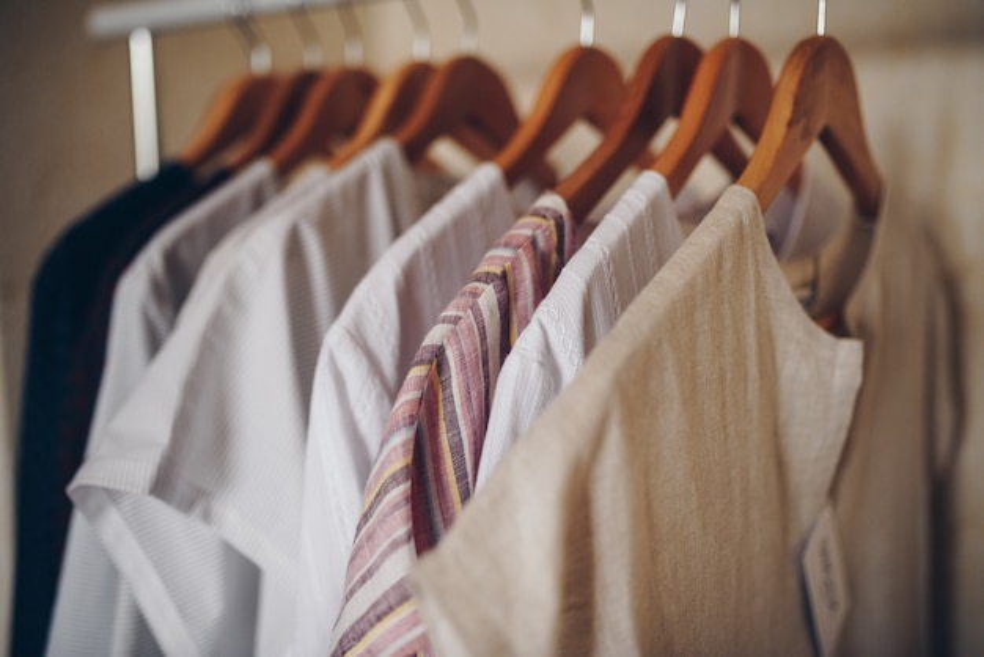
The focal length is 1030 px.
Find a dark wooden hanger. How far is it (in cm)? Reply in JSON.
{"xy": [642, 123], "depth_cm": 89.7}
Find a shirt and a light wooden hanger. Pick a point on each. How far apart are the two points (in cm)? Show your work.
Shirt: pixel (629, 275), depth ≈ 75.5 cm
Light wooden hanger: pixel (234, 101), depth ≈ 116.1 cm
Difference across the image ≈ 44.7 cm
Depth difference = 116.1 - 75.5 = 40.6 cm
Distance = sqrt(difference across the image^2 + depth difference^2) = sqrt(44.7^2 + 40.6^2) = 60.4 cm
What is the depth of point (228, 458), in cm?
83.9
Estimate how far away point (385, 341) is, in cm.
79.1
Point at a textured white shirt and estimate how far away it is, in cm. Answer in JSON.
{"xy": [381, 376], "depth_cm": 78.7}
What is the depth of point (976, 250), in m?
1.058
